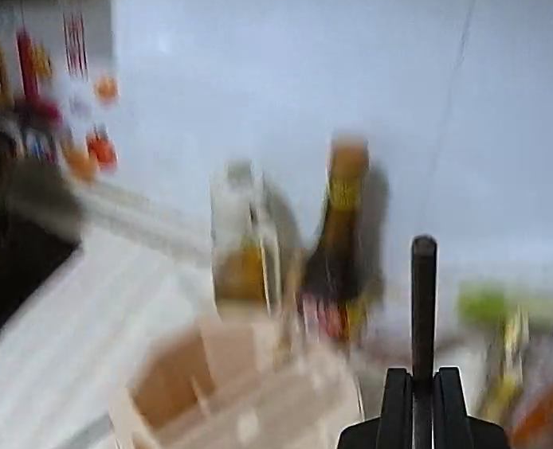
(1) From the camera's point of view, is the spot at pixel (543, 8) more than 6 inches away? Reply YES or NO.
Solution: YES
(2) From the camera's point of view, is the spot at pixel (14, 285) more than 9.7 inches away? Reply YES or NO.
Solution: YES
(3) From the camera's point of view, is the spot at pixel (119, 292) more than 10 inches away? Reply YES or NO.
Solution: YES
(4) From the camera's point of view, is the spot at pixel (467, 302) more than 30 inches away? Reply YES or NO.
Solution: NO
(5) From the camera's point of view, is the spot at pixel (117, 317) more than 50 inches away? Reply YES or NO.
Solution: NO
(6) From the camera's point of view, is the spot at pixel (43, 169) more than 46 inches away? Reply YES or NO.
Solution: NO
